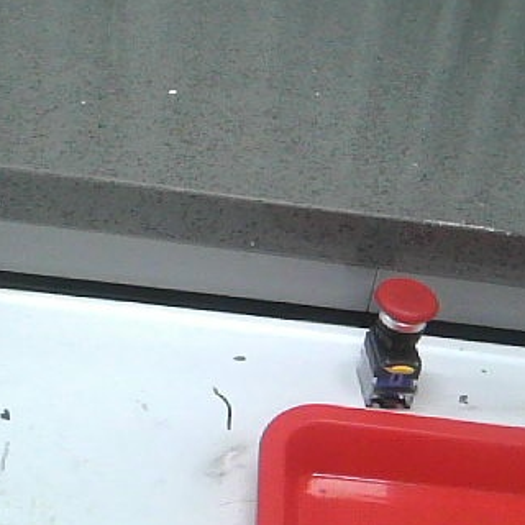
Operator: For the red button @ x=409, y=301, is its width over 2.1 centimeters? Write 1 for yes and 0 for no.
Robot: 1
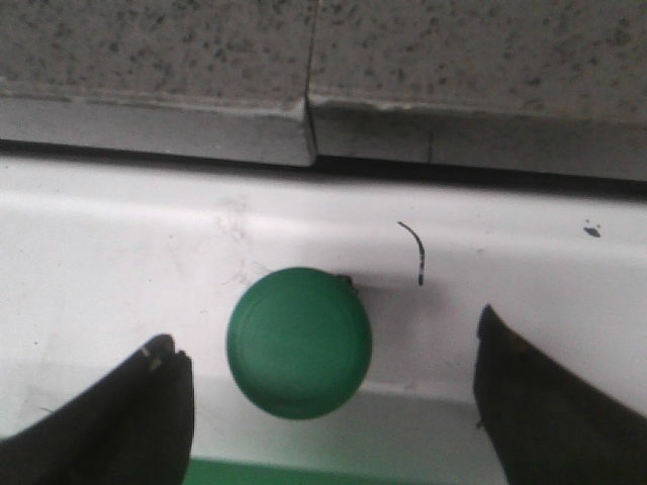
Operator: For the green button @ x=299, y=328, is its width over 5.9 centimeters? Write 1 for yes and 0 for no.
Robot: 0
